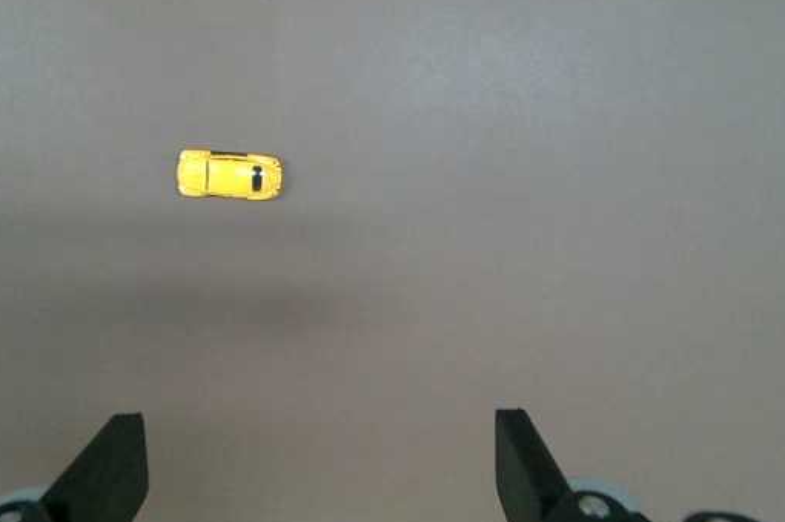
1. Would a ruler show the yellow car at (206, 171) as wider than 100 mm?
nope
